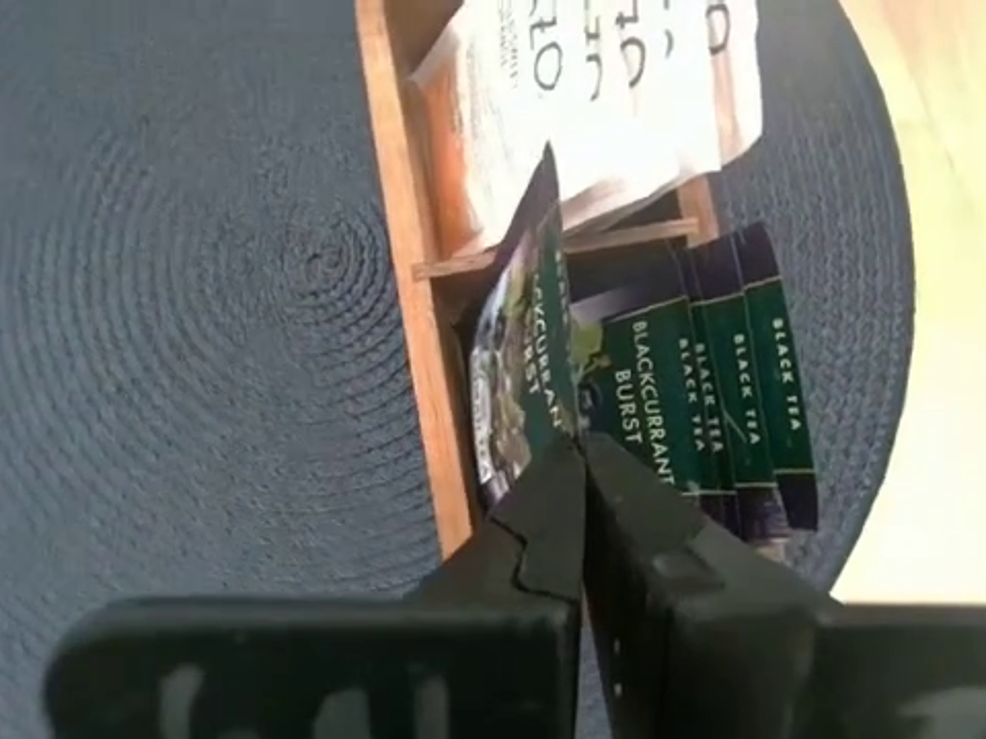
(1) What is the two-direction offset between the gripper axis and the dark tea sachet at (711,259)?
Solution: In the gripper's own frame, pointing the fingers straight at the dark tea sachet at (711,259) calls for a shift of 3.0 cm to the right and 2.7 cm up.
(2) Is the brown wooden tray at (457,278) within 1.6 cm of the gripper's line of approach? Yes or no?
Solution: No.
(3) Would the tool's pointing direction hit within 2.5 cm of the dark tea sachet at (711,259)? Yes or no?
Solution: No.
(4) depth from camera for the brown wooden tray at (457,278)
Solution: Relative to the camera, the brown wooden tray at (457,278) sits at a depth of 16.4 cm.
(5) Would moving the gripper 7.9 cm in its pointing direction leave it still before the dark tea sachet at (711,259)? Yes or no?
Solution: No.
